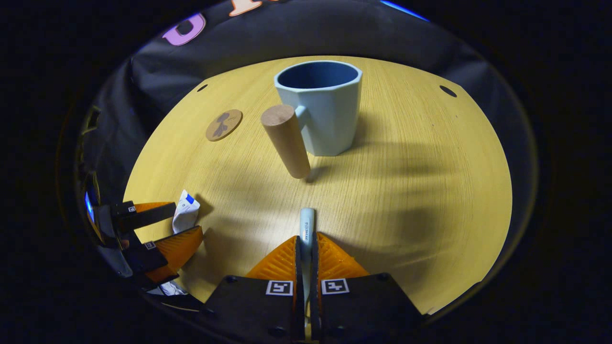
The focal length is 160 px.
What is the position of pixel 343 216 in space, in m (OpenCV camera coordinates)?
(0.037, 0.046, 0.146)

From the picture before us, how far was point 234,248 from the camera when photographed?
14.9 centimetres

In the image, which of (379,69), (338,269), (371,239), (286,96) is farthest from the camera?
(379,69)

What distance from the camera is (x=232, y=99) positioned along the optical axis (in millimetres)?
290

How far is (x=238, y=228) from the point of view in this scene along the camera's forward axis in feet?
0.521

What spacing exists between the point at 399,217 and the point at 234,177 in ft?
0.677

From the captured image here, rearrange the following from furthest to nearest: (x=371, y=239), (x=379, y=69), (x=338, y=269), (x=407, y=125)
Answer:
(x=379, y=69), (x=407, y=125), (x=371, y=239), (x=338, y=269)

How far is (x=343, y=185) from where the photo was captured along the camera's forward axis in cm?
16.0

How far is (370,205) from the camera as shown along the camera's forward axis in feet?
0.478

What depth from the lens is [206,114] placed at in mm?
288

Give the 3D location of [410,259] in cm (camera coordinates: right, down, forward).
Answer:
(10.9, 9.9, 11.0)

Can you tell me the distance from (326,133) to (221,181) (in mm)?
157

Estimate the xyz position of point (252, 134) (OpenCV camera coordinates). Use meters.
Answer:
(-0.083, -0.074, 0.219)

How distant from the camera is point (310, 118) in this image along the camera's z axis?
0.385 ft

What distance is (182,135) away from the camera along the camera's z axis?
0.276 metres

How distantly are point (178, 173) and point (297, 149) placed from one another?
0.883 feet

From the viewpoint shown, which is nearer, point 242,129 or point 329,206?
point 329,206

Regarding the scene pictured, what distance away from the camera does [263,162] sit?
19.1 centimetres

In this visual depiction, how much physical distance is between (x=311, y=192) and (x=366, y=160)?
7.5cm

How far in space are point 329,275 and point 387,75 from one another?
41.6 cm

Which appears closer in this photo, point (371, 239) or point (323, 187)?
point (371, 239)

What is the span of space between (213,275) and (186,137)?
32.5 cm

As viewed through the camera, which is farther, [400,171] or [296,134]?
[400,171]
